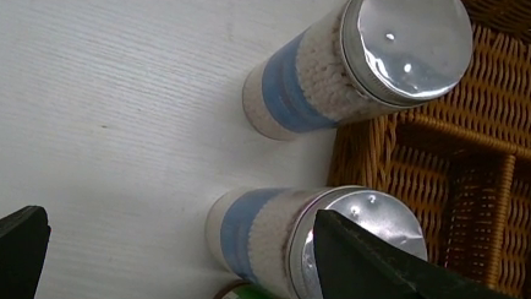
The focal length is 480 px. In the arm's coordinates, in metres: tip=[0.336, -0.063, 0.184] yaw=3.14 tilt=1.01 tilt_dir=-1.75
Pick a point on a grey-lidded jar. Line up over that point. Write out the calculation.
Grey-lidded jar: at (382, 56)
Going straight down, the gripper lands at: (119, 217)
Error right in the picture ≈ 0.090 m
Error up in the picture ≈ 0.065 m
Picture right, in the arm's axes = (cos(yaw), sin(yaw)) = (cos(3.14), sin(3.14)) = (-1.000, 0.002)
Picture up, in the arm's axes = (-sin(yaw), cos(yaw)) = (-0.002, -1.000)
Move = error right * picture right + error up * picture up = 0.090 * (-1.000, 0.002) + 0.065 * (-0.002, -1.000) = (-0.090, -0.065) m
Goal = tip + move = (0.336, -0.063) + (-0.090, -0.065) = (0.246, -0.128) m
Distance to move = sqrt((-0.090)^2 + (-0.065)^2) = 0.111 m
Already lined up (within 0.02 m)? 0.111 >= 0.02, so no
